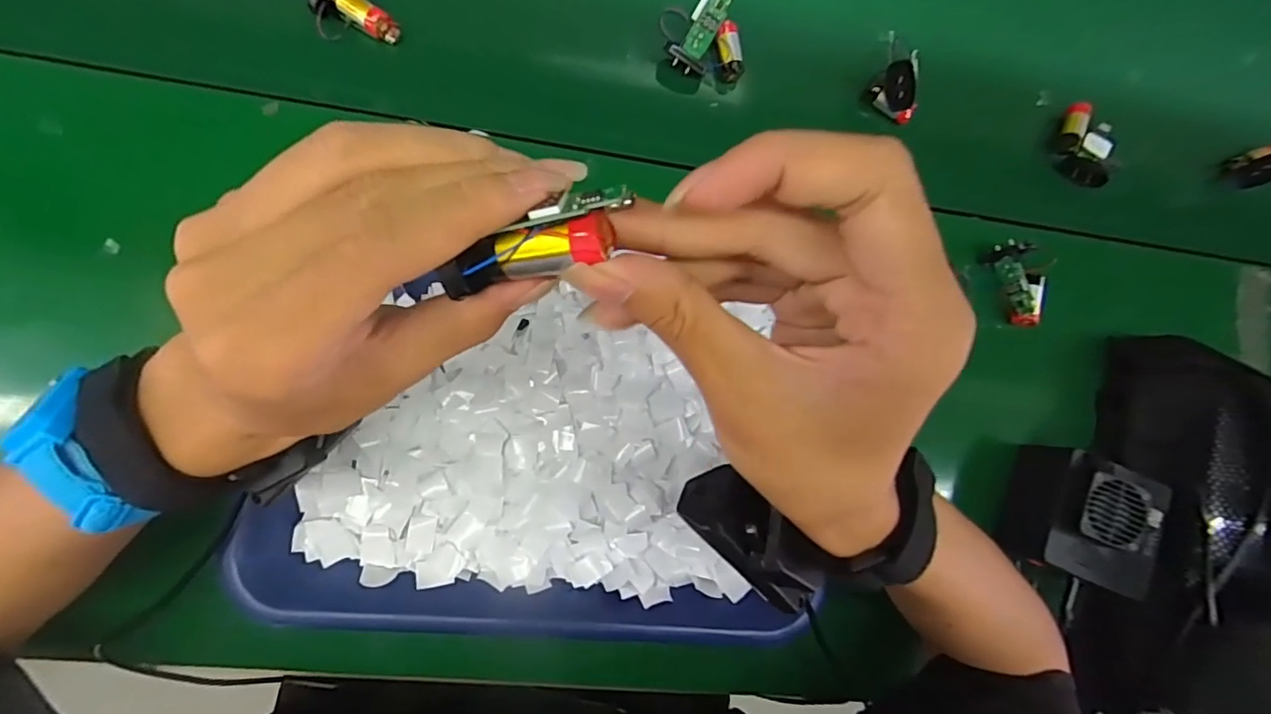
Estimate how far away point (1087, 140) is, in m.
0.412
